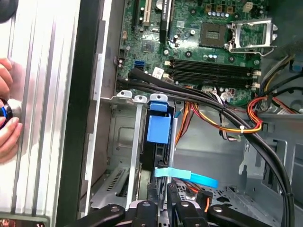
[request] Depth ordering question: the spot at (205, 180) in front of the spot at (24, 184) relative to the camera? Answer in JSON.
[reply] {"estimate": true}
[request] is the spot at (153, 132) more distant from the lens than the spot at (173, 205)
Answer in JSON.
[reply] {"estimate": true}
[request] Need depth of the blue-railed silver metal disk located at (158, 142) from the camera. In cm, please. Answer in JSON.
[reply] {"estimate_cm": 18.6}
